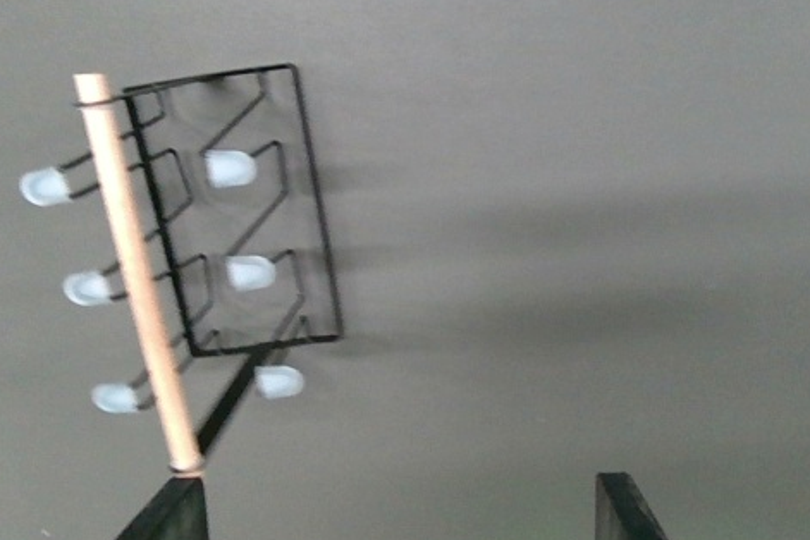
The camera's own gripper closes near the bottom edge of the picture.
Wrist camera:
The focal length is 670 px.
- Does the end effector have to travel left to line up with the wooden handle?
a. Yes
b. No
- a
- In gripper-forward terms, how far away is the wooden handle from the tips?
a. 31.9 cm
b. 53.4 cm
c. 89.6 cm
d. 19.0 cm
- d
